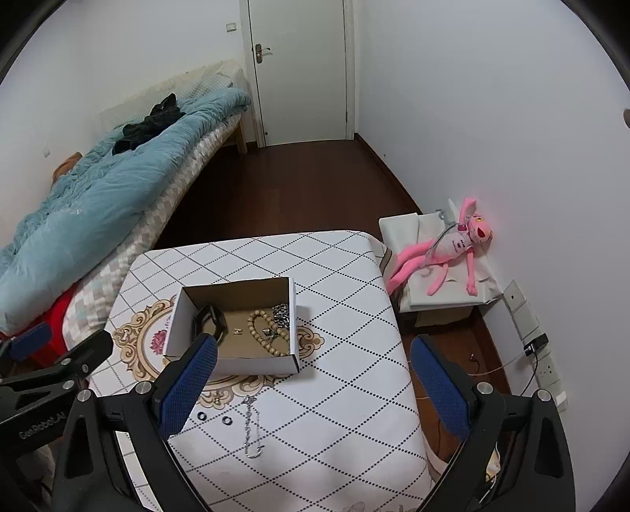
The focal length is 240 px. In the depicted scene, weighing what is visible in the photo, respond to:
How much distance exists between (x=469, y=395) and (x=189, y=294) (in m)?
0.378

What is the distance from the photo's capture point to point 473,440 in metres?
0.042

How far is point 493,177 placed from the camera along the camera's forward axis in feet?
1.866

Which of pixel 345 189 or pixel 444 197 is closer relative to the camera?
pixel 444 197

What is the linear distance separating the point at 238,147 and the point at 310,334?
2.100 meters

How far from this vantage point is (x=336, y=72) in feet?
5.233

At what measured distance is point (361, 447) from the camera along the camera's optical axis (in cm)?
23.8

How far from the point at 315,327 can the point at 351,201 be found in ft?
3.755

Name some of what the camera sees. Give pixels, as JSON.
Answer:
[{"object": "silver chain", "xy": [252, 427]}]

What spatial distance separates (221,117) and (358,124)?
1291 millimetres

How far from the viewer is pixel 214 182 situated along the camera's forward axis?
1.649m

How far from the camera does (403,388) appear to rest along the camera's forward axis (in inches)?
11.24

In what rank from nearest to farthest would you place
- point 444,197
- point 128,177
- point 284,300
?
point 284,300
point 128,177
point 444,197

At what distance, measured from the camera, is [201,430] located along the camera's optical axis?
0.826ft

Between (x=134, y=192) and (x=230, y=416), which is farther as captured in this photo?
(x=134, y=192)

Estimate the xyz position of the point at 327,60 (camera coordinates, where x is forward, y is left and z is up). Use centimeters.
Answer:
(150.6, -11.8, 176.2)

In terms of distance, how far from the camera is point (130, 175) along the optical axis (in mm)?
542

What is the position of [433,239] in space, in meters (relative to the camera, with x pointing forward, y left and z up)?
(0.796, -0.431, 0.101)
